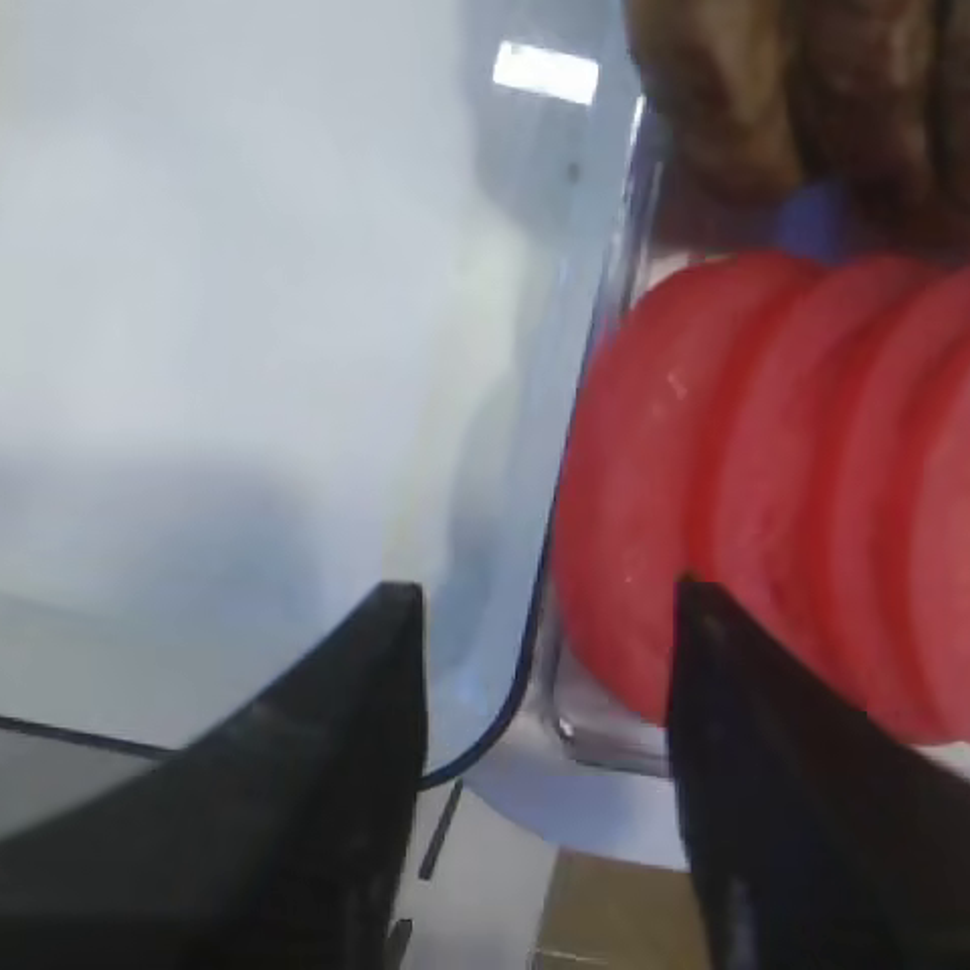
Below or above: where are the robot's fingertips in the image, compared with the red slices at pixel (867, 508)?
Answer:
below
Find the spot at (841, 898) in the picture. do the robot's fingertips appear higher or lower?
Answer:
higher
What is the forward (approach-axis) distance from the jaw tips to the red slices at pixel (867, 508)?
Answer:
35mm
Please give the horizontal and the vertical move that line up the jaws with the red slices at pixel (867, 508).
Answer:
right by 50mm and up by 4mm
